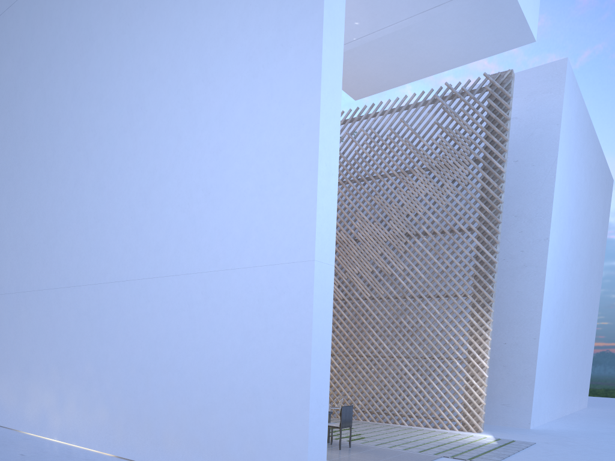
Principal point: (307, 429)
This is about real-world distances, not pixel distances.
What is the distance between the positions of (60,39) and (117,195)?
151 centimetres

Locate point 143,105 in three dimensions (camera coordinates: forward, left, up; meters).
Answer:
(3.42, 1.14, 2.24)

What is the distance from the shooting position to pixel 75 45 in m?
3.84

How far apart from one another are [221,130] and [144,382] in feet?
5.81

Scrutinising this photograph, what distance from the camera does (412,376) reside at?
6513mm

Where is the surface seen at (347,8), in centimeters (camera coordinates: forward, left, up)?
(410, -33, 349)

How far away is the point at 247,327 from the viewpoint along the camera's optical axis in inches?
119

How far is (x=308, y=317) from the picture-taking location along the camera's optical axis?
275 centimetres

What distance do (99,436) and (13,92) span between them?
10.8 ft

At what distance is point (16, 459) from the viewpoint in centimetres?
384

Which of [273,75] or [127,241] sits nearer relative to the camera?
[273,75]

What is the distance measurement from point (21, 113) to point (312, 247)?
364 centimetres

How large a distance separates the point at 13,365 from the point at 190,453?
279 cm

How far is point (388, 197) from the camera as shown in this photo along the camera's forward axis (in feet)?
21.0

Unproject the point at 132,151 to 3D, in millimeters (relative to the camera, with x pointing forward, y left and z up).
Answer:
(3543, 1255, 1991)

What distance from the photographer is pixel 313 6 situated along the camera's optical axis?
2.54m

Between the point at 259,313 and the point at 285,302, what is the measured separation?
21 cm

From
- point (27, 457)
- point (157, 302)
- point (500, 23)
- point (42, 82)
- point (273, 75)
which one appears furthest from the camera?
point (500, 23)

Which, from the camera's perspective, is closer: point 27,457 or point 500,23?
point 27,457

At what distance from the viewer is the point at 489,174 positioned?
5.86m

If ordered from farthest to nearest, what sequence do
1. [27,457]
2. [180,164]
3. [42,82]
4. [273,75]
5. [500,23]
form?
[500,23], [42,82], [27,457], [180,164], [273,75]

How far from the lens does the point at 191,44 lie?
309 cm
